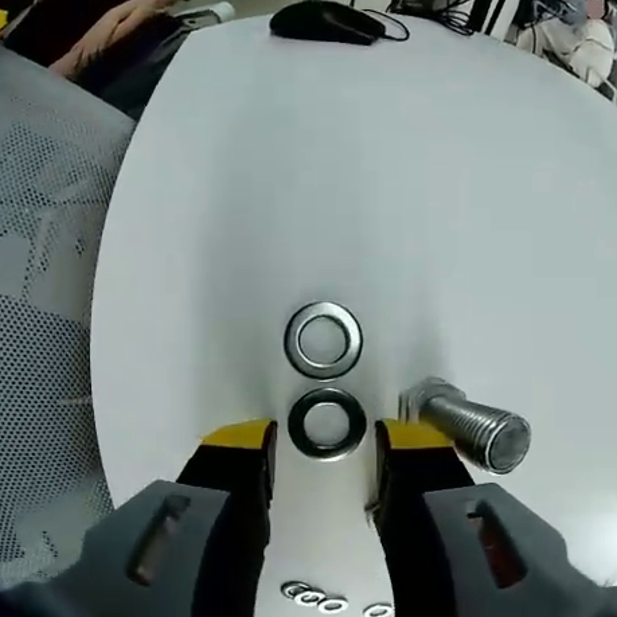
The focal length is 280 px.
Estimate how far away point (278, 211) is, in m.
0.149
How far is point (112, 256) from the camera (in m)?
0.147
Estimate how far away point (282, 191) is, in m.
0.151
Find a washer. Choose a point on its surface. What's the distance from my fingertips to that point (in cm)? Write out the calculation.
Where the fingertips would meet: at (337, 413), depth ≈ 12.8 cm
Washer: at (317, 370), depth ≈ 13.0 cm
Forward = object depth - fingertip depth = 13.0 - 12.8 = 0.2 cm
Right of the fingertips ≈ -0.9 cm
Down from the fingertips ≈ -2.1 cm
Distance = √(forward² + right² + down²) = √(0.2² + (-0.9)² + (-2.1)²) = 2.3 cm
